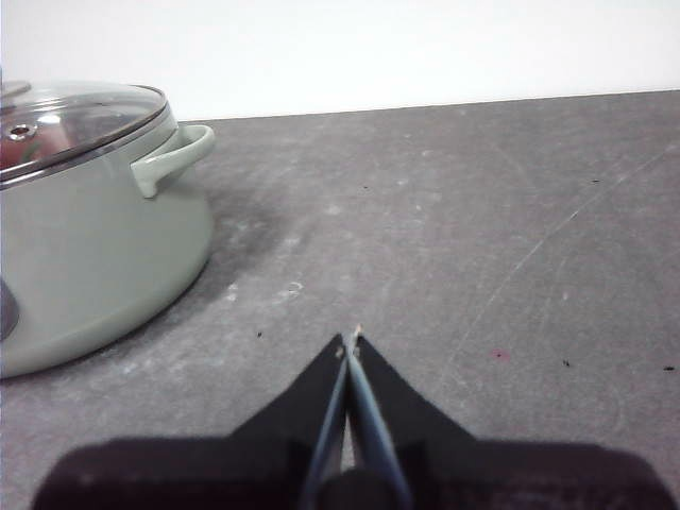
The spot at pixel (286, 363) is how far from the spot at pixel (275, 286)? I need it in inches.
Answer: Roughly 3.5 in
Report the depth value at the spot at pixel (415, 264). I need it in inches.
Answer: Roughly 14.9 in
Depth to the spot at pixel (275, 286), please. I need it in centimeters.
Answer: Roughly 37.9 cm
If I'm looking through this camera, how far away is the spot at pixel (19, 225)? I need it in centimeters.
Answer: Roughly 26.3 cm
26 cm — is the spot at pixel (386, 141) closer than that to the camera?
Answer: No
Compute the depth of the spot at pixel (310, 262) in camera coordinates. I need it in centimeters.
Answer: Roughly 40.2 cm
